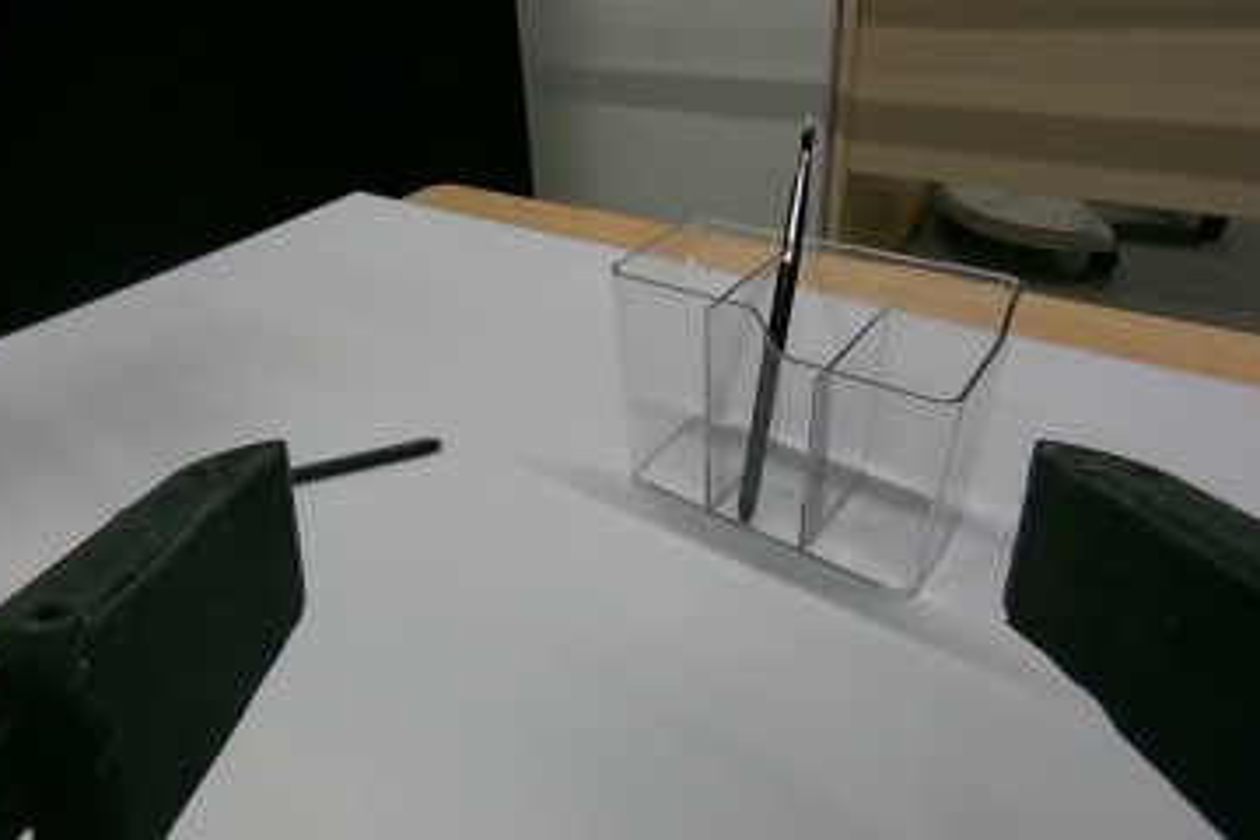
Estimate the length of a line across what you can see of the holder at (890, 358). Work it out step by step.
Actual size ≈ 11.1 cm
Edge pixels: (752, 527), (826, 243)
Size in pixels = √((826 − 752)² + (527 − 243)²) = 293 px
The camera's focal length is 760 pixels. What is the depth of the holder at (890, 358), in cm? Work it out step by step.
Distance = focal length × actual size / size in pixels = 760 × 11.1 / 293 = 28.8 cm
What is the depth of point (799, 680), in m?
0.246
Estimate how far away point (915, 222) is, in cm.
195.2
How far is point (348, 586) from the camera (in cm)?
30.1
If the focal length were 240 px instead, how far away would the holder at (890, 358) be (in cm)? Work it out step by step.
Distance = focal length × actual size / size in pixels = 240 × 11.1 / 293 = 9.1 cm
